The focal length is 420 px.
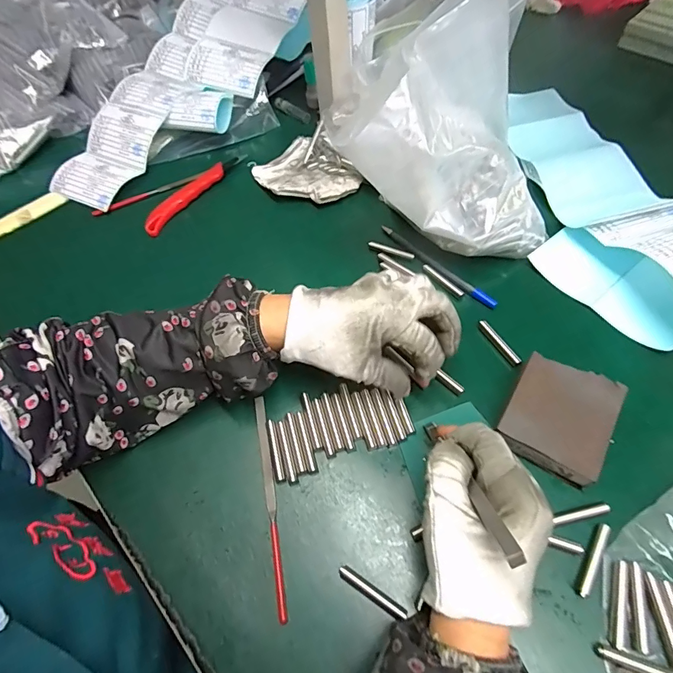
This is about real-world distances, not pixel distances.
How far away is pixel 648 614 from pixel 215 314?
333mm

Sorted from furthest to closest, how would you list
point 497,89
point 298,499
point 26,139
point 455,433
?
point 26,139 → point 497,89 → point 298,499 → point 455,433

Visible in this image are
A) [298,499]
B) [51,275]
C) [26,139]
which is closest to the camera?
[298,499]

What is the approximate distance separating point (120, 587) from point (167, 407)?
0.378 ft

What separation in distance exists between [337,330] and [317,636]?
194 millimetres

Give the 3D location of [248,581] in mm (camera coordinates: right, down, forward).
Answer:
(-59, 164, 280)

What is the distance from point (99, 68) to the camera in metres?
0.568

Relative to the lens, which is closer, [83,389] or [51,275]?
[83,389]

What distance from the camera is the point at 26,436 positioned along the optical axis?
256mm

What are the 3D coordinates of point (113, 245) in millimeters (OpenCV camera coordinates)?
(-263, -108, 493)

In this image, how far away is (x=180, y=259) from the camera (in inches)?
20.25

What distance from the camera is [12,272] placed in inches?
18.18

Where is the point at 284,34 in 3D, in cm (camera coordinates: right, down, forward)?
(-7.1, -40.8, 56.4)

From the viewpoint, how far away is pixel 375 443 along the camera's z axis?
318 millimetres

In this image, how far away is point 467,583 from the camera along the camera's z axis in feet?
0.708

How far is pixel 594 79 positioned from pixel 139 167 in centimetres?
67.0

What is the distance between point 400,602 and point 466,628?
0.197ft

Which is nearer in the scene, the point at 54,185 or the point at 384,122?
the point at 384,122

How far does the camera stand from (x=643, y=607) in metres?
0.257

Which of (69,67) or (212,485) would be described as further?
(69,67)

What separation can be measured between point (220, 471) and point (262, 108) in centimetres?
44.7

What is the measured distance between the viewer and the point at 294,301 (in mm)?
293

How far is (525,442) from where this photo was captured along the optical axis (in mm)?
292
